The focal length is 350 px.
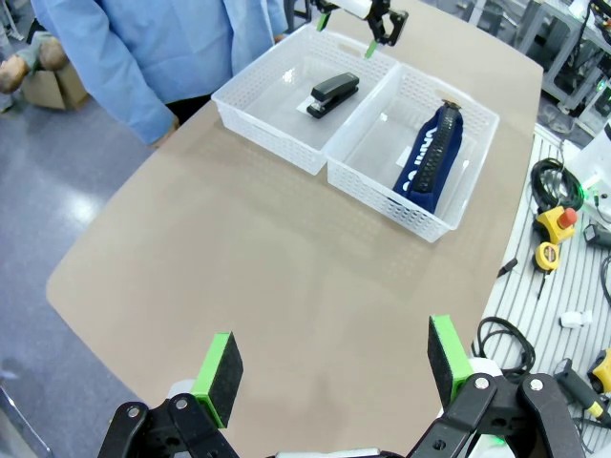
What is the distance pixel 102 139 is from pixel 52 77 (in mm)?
564

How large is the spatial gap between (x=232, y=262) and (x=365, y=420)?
282 mm

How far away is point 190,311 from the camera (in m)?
0.448

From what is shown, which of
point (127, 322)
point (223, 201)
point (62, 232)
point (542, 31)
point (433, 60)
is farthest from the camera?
point (542, 31)

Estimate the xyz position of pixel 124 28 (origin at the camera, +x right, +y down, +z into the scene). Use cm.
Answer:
(-33.4, -37.6, 48.9)

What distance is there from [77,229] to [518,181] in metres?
1.787

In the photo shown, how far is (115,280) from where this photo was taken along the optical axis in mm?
458

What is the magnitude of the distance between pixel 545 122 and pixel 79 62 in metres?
2.269

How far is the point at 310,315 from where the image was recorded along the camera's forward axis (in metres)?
0.458

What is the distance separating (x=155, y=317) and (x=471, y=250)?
0.488 meters

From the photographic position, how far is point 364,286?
0.480m

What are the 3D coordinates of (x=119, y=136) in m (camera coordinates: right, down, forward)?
(-1.063, -0.553, 1.706)

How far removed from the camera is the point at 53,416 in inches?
42.41

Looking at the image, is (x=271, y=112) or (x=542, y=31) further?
(x=542, y=31)

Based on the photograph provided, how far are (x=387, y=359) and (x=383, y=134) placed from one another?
38.6 cm

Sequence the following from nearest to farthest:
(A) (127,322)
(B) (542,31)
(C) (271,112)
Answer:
(A) (127,322), (C) (271,112), (B) (542,31)

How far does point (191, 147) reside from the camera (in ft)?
1.846

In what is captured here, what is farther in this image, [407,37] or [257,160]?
[407,37]

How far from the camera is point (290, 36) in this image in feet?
1.981

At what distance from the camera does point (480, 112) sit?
0.562 m

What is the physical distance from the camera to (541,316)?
607 mm

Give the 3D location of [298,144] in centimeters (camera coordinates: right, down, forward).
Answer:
(-1.4, -13.2, 49.6)

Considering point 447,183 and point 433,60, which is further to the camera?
point 433,60
